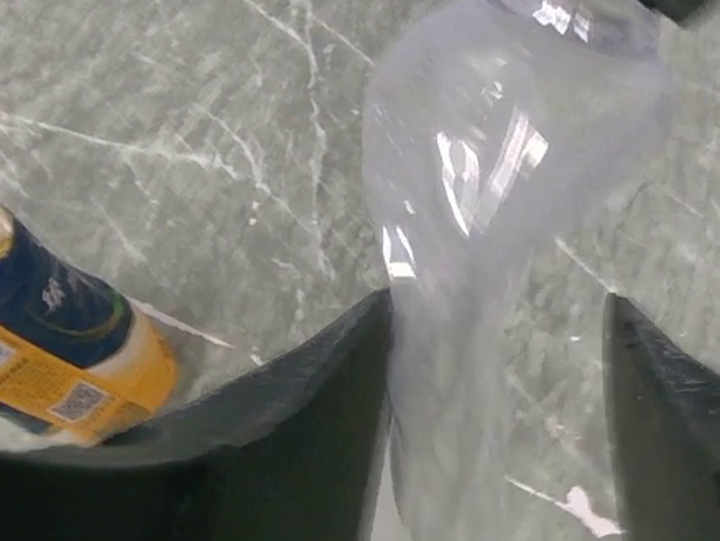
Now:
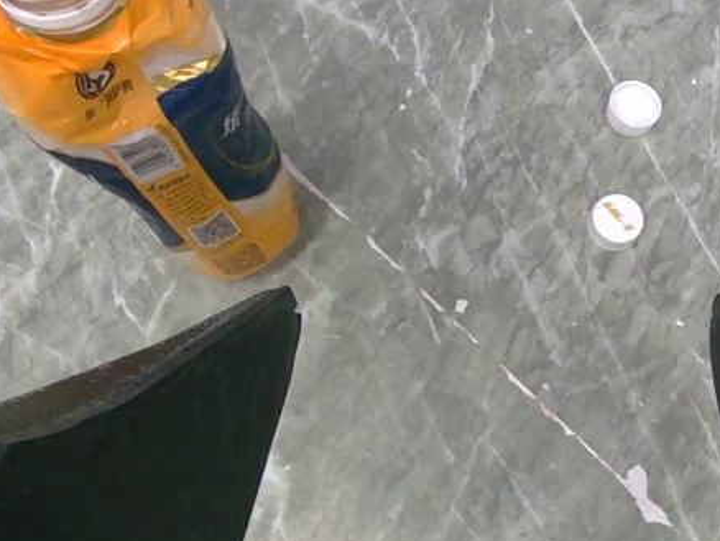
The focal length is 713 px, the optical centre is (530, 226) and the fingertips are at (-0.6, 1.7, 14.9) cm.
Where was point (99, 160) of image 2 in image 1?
out of view
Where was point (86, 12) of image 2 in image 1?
out of view
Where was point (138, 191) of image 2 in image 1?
out of view
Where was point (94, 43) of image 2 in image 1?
out of view
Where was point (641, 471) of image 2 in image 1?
[580, 490]
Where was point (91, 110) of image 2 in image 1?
out of view
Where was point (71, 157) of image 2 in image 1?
out of view
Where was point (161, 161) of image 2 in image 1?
out of view
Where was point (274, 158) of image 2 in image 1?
[123, 312]
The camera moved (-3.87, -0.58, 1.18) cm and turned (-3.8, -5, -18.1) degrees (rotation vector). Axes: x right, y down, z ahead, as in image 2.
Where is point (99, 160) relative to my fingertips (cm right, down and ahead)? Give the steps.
Match in image 1: out of view, so can't triangulate
Estimated depth: about 23.1 cm
Right of the camera = (x - centre x) * depth / focal length = (99 - 530) * 23.1 / 713 = -14.0 cm
Down from the camera = (y - centre y) * depth / focal length = (160 - 226) * 23.1 / 713 = -2.1 cm
Offset = (right, down, depth) - fingertips = (-14.0, -2.1, 23.1) - (-0.6, 1.7, 14.9) = (-13.4, -3.8, 8.2) cm
Between the fingers? no
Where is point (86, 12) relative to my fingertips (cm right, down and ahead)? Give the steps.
Match in image 1: out of view, so can't triangulate
Estimated depth: about 18.5 cm
Right of the camera: about -11.7 cm
Down from the camera: about -5.6 cm
Offset = (right, down, depth) - fingertips = (-11.7, -5.6, 18.5) - (-0.6, 1.7, 14.9) = (-11.1, -7.3, 3.6) cm
Between the fingers? no
